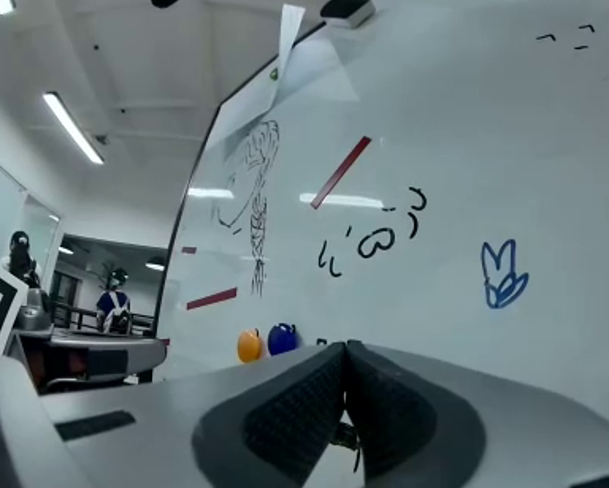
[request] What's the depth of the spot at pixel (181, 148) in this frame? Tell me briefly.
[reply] The spot at pixel (181, 148) is at a depth of 374.7 centimetres.
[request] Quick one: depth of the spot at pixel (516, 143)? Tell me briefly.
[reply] The spot at pixel (516, 143) lies at roughly 10.6 centimetres from the camera.
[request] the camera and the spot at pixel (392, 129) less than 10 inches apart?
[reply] yes
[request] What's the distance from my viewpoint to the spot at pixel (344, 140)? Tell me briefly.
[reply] In this image, the depth of the spot at pixel (344, 140) is roughly 21.4 centimetres.
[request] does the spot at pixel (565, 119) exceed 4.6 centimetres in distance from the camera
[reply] yes
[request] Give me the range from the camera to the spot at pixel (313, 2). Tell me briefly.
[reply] The spot at pixel (313, 2) sits 158.6 centimetres from the camera.
